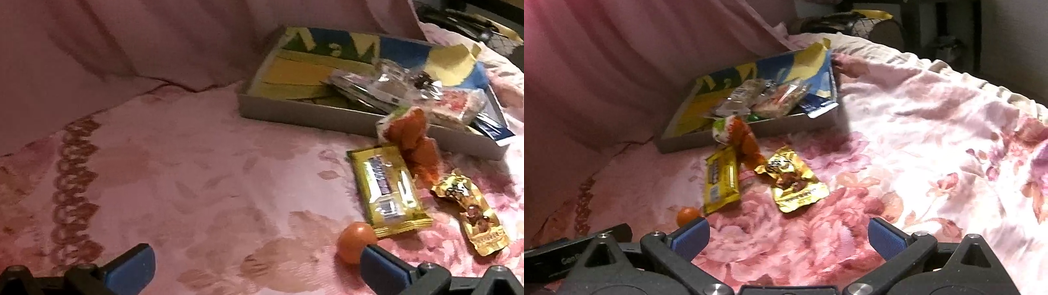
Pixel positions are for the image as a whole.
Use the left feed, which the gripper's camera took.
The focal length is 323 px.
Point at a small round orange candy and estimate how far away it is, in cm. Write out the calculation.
Pixel: (356, 242)
Edge pixels: (340, 260), (369, 224)
Apparent size = sqrt((369 - 340)^2 + (260 - 224)^2) = 46 px
True size: about 3.6 cm
Depth = focal length * true size / apparent size = 323 * 3.6 / 46 = 25.3 cm
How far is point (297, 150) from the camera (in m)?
0.349
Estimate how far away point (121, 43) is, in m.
0.447
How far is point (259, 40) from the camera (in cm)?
54.4
